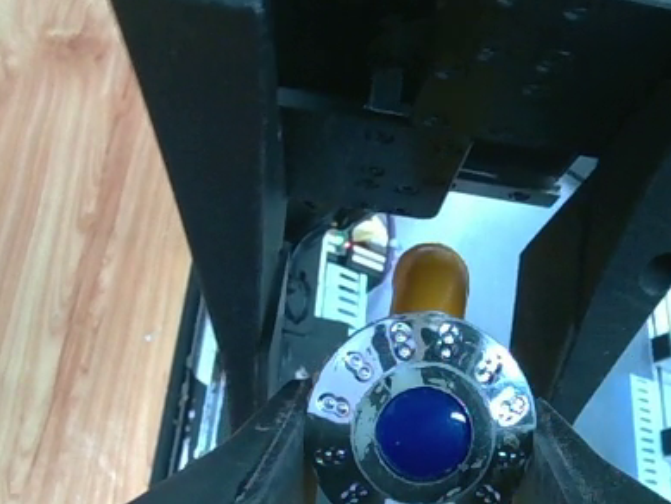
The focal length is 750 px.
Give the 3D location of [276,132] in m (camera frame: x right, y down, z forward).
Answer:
(-0.010, -0.021, 0.133)

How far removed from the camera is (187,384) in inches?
20.36

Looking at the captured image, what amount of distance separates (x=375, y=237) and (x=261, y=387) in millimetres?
495

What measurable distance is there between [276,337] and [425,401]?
0.175ft

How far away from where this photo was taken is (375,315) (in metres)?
0.622

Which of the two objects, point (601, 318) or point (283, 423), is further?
point (601, 318)

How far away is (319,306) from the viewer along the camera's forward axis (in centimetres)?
59.9

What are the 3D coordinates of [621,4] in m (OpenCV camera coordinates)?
(0.042, -0.037, 0.108)

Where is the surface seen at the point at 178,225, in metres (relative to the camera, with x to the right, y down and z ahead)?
(-0.113, -0.018, 0.564)

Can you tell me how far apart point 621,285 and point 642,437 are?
68.4cm

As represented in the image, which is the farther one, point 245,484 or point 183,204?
point 183,204

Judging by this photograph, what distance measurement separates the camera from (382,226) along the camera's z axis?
0.657 metres

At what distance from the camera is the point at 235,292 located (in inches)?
5.74

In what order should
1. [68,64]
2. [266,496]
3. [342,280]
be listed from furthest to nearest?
[342,280] → [68,64] → [266,496]

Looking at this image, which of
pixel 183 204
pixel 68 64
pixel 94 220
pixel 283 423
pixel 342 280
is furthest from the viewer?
pixel 342 280

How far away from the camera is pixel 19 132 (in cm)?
53.2

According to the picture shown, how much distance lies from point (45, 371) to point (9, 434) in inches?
1.68

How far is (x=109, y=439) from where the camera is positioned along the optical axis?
0.476 meters

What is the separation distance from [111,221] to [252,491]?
47.5 centimetres

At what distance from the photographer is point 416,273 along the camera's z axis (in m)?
0.166

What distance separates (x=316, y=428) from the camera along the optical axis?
0.123 m

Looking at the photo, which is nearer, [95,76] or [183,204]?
[183,204]

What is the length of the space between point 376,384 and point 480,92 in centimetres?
5.7
